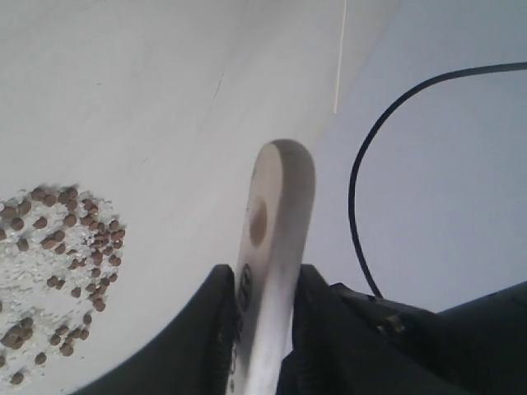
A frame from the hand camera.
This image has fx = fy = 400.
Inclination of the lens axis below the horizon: 19 degrees
